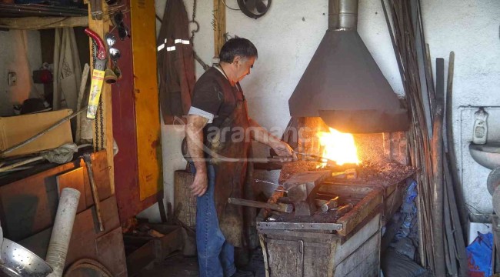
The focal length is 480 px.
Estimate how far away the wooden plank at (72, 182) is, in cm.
311.7
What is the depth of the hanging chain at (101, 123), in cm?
343.8
